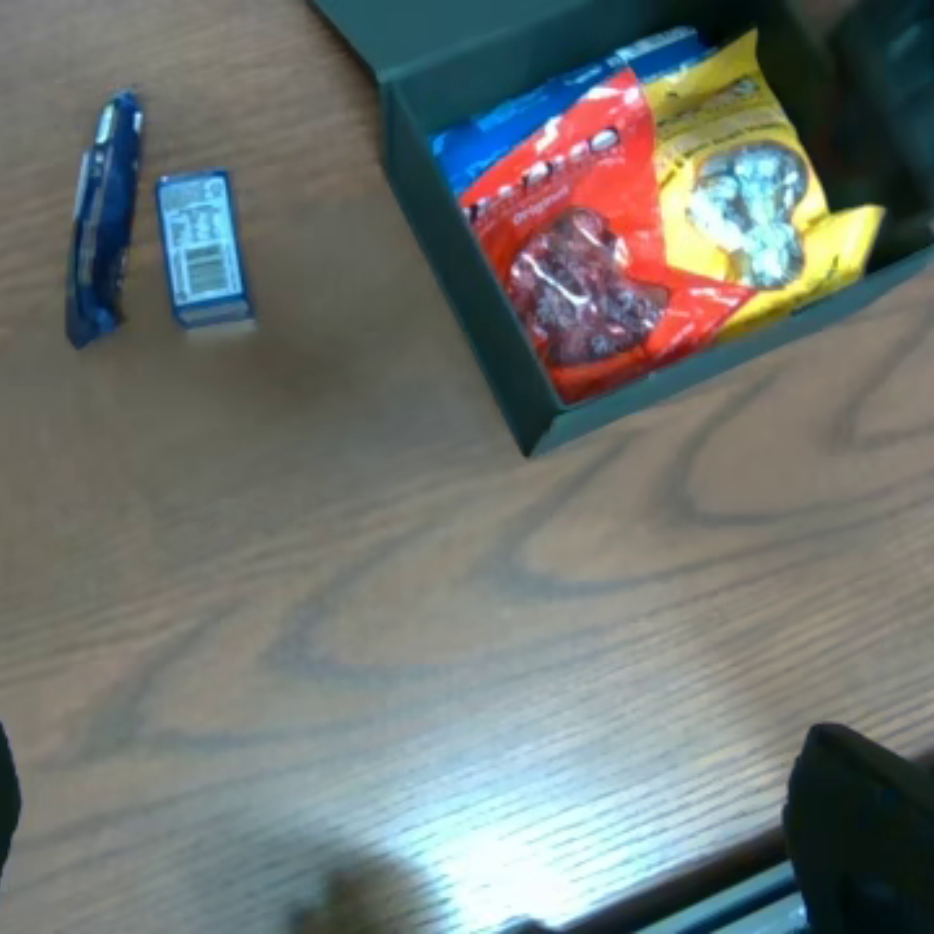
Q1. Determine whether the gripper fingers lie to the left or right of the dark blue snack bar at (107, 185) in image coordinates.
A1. Right.

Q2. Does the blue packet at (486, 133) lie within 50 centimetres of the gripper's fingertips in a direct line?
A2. Yes.

